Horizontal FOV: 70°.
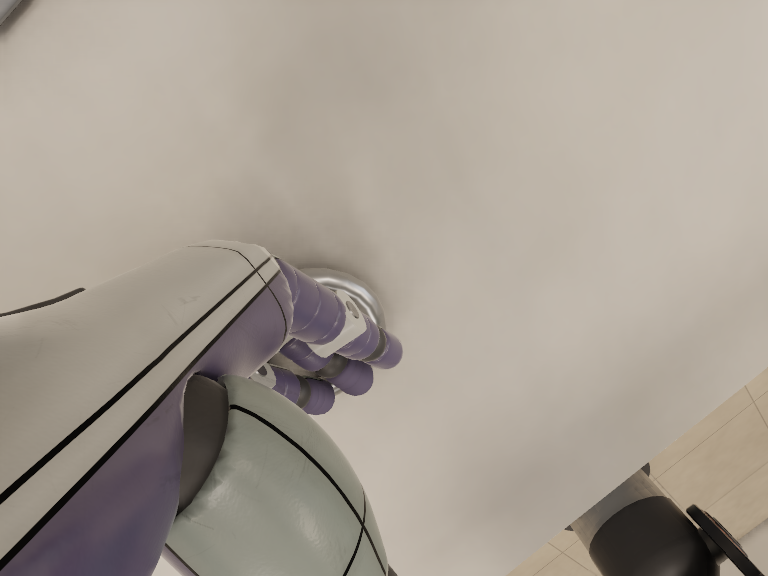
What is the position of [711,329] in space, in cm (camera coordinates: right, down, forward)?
(18.9, 2.4, 31.4)

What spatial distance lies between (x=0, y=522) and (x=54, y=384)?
0.051 ft

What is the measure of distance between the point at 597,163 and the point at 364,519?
19.6 centimetres

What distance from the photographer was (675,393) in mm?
334

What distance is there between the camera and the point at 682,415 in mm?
348

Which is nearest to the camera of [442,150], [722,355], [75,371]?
[75,371]

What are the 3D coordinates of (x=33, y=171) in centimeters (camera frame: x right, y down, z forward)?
(-11.1, -3.7, 17.2)

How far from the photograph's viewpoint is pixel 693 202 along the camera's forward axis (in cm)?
26.2

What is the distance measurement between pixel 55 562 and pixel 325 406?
0.158m

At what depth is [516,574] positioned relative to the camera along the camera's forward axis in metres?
2.075

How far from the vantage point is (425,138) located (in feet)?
0.676

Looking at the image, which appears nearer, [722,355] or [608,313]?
[608,313]

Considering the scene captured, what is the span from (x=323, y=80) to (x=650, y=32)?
0.131m

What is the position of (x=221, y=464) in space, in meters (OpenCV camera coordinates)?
(-0.023, 0.025, 0.076)

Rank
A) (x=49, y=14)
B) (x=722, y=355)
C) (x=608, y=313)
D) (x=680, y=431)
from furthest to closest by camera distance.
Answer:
1. (x=680, y=431)
2. (x=722, y=355)
3. (x=608, y=313)
4. (x=49, y=14)

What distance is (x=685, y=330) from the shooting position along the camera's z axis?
1.008 ft

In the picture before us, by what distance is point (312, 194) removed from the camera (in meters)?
0.203

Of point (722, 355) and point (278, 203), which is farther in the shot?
point (722, 355)

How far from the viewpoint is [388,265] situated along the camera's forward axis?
228 millimetres

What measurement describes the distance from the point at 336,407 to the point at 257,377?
0.294 feet

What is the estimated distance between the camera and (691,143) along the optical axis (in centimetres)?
24.4

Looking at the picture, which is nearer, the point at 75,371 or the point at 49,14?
the point at 75,371

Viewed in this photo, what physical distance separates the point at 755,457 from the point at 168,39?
2.661 m
